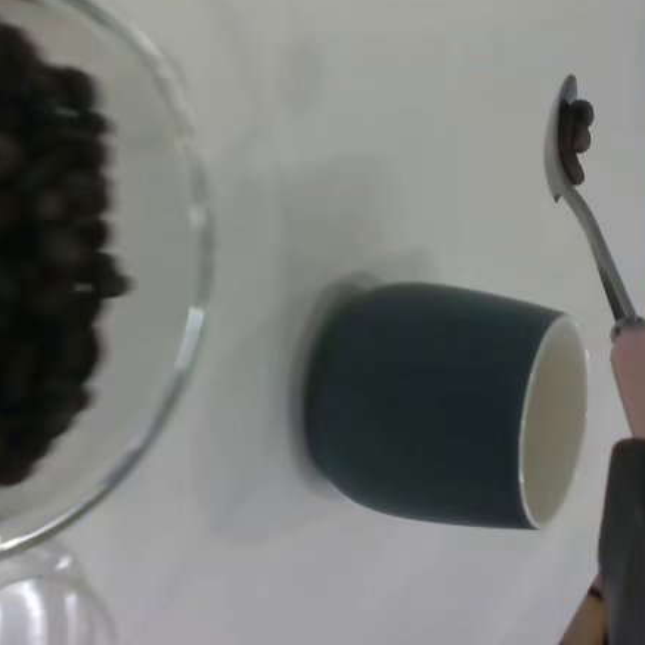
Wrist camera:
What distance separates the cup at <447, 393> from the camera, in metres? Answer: 0.316
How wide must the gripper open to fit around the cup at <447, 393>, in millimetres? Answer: 119
